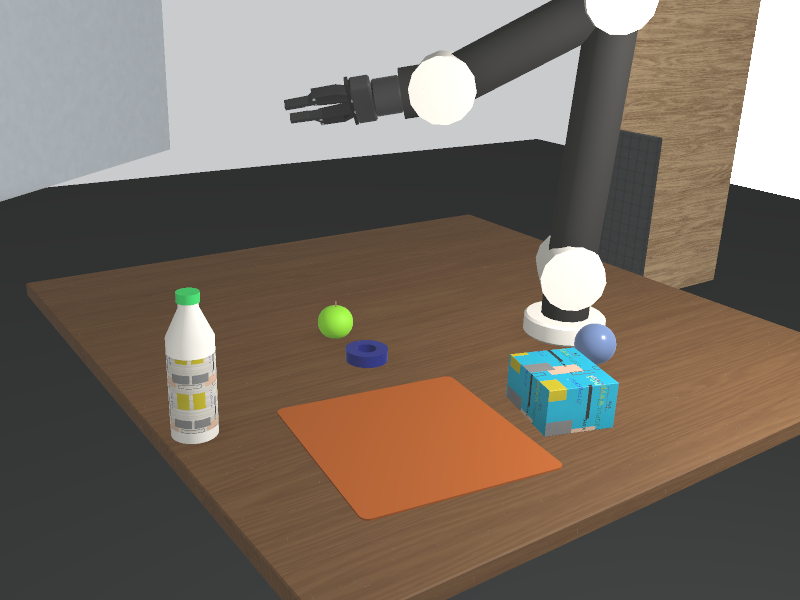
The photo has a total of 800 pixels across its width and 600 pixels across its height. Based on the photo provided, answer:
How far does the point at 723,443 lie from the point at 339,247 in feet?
3.37

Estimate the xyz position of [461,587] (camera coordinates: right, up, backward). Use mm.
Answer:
(64, -301, -902)

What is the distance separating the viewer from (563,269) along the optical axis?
1.43 m

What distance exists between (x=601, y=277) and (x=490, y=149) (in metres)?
5.46

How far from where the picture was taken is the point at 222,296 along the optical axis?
5.369 feet

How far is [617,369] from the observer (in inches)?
54.54

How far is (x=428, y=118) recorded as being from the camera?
137.8cm

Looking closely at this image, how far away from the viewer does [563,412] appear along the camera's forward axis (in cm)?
116.5

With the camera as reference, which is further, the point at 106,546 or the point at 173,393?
the point at 106,546

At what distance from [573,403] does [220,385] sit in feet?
1.69

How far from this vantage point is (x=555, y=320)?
1.48 meters

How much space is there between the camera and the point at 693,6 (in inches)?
127.77

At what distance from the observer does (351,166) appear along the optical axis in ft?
19.55

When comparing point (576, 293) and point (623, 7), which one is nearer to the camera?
point (623, 7)

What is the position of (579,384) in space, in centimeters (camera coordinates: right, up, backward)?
(24.3, -11.4, -116.7)

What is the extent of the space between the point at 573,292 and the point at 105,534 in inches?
48.87

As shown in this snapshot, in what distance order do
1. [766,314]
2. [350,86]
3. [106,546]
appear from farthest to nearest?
[766,314]
[106,546]
[350,86]
